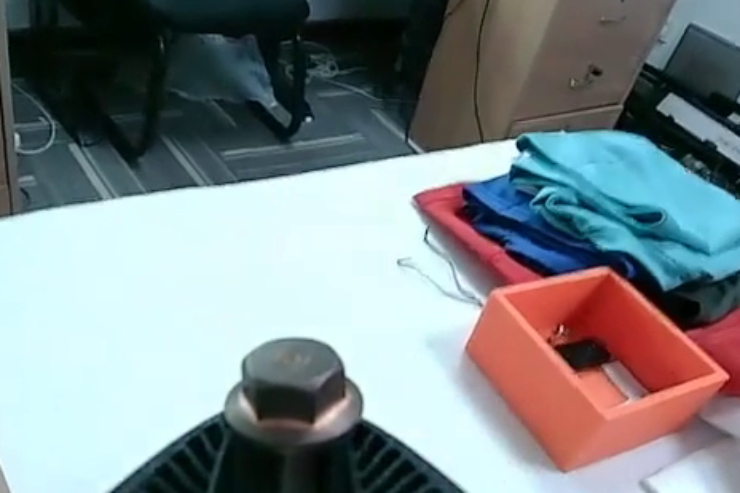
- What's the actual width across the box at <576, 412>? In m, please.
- Just about 0.122 m.
